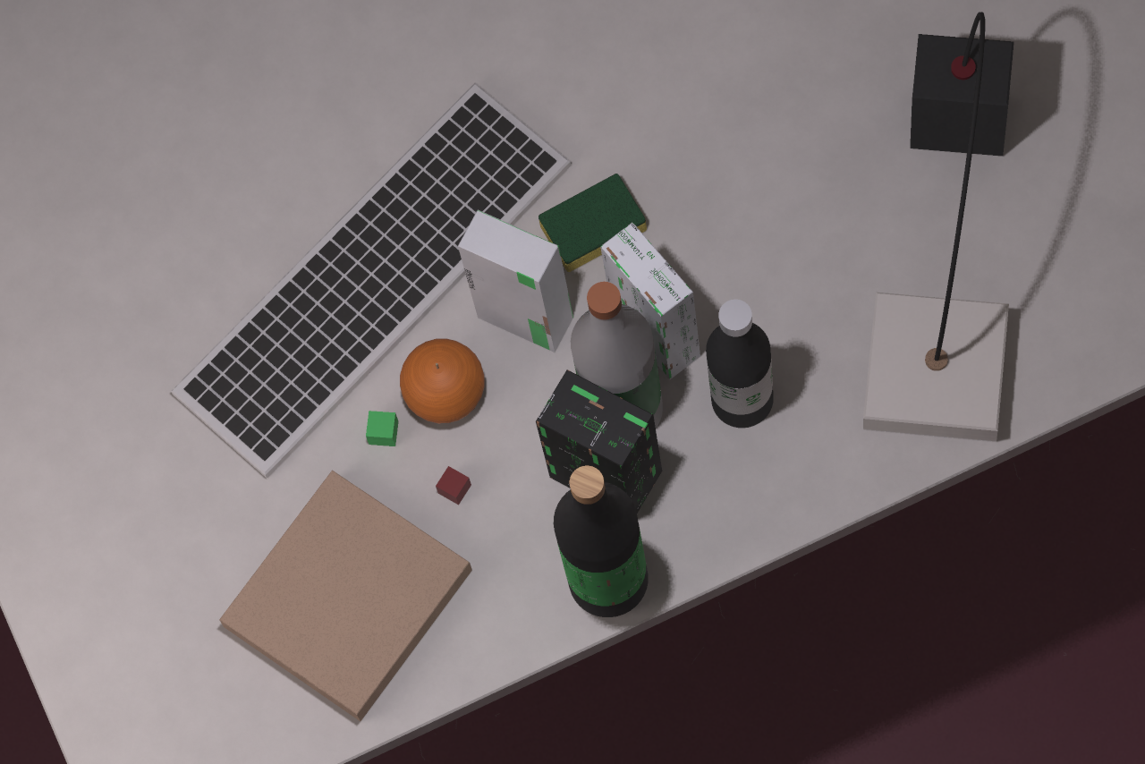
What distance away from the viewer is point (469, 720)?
400.1cm

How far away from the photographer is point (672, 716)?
398.6 cm

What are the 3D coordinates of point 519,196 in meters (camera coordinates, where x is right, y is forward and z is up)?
(-0.052, 3.521, 0.182)

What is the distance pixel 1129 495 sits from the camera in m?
4.03

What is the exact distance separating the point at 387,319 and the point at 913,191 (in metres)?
0.53

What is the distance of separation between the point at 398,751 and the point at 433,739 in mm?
41

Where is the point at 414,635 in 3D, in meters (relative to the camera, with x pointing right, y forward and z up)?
(-0.148, 3.368, -0.239)

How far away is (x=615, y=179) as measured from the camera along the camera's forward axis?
3.51 m

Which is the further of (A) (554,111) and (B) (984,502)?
(B) (984,502)

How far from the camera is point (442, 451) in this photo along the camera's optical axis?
3.46 m

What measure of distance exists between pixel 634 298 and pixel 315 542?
0.39 meters

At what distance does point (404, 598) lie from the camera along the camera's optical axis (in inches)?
133.10

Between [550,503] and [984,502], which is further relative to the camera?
[984,502]

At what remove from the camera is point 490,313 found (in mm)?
3465

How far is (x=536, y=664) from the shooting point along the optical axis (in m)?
3.38

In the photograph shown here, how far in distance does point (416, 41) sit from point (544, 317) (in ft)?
1.23

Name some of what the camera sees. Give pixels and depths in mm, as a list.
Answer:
- box [654, 297]: 3304 mm
